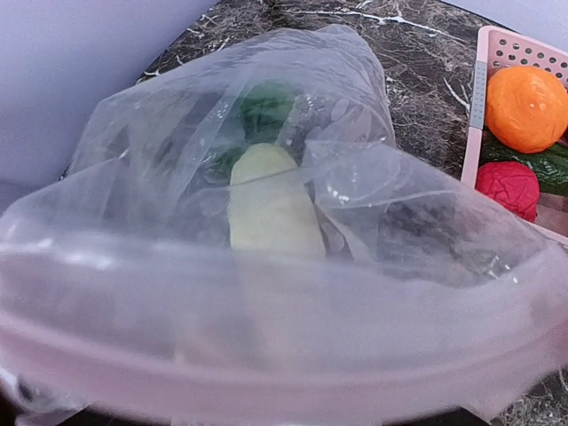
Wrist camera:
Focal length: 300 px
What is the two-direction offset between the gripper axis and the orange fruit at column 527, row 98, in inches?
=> Shift 7.8 inches to the right and 3.8 inches up.
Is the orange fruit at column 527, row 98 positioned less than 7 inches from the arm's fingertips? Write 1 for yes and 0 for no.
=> 0
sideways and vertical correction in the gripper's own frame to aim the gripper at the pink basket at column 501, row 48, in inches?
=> The in-plane displacement from the gripper axis to the pink basket at column 501, row 48 amounts to 9.2 inches to the right and 5.8 inches up.
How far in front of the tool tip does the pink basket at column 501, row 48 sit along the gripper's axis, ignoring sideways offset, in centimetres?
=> 21.3 centimetres ahead.
